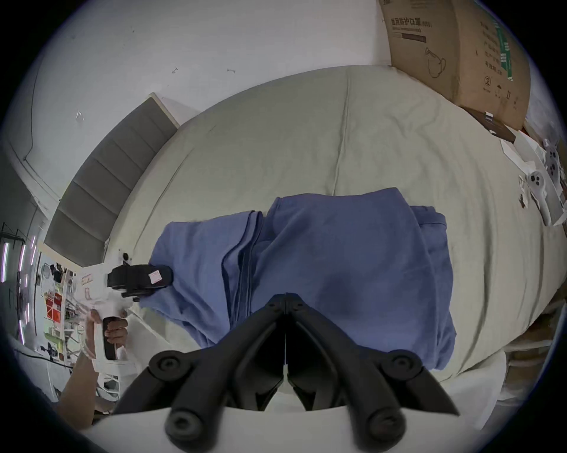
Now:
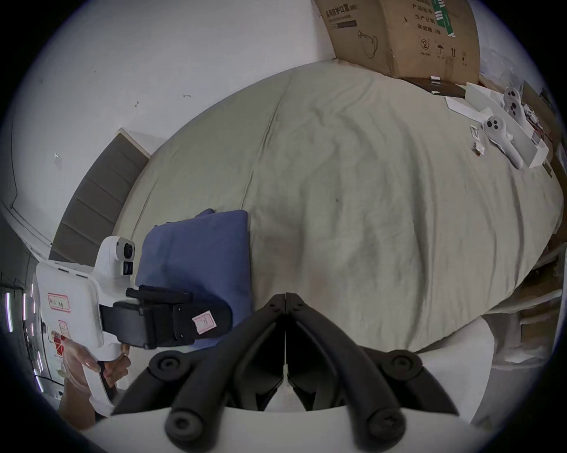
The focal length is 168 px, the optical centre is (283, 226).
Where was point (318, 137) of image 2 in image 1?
[404, 150]
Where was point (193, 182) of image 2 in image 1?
[245, 162]
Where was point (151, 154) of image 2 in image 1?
[180, 125]
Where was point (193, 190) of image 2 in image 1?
[246, 171]
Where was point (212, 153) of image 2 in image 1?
[269, 134]
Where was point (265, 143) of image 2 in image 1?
[344, 139]
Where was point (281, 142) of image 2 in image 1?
[363, 144]
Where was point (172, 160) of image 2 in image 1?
[211, 134]
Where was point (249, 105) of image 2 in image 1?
[308, 93]
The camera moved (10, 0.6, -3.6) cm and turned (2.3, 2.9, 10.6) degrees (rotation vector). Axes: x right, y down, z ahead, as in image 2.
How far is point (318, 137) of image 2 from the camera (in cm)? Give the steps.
Match in image 1: (404, 150)
Lens distortion: too large to triangulate
Estimated depth ≈ 26.0 cm
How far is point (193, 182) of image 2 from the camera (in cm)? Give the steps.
Match in image 1: (245, 162)
Lens distortion: too large to triangulate
Estimated depth ≈ 35.5 cm
